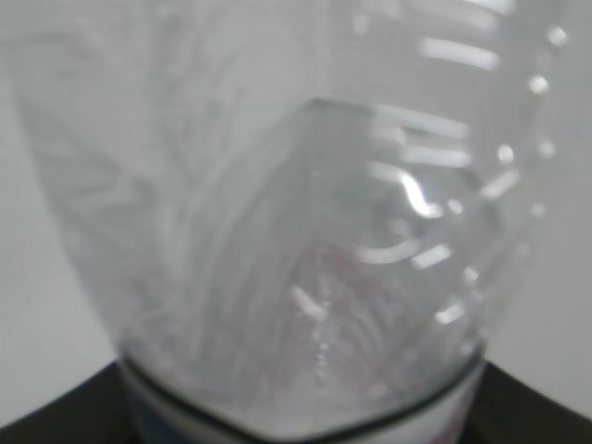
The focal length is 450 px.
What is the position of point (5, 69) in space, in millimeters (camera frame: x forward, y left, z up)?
(276, 177, 82)

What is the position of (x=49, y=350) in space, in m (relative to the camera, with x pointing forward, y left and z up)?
(0.333, 0.181, -0.106)

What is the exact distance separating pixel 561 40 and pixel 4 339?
1.454 ft

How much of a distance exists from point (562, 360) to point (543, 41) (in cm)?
23.6

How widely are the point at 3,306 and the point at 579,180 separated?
1.295 ft

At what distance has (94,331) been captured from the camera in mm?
383

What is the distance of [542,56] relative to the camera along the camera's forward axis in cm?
35.1

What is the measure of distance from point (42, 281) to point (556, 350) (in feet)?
1.169

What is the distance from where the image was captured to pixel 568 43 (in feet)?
1.129

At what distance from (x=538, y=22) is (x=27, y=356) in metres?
0.447

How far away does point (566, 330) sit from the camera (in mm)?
310

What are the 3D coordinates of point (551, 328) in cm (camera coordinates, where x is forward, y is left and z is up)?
(31.2, -17.3, -8.4)

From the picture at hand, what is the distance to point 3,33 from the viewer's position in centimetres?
27.0

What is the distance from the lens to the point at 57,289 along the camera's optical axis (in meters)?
0.336

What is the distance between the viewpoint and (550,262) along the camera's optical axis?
0.322m

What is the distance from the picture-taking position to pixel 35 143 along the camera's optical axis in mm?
304

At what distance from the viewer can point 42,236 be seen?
0.316 m
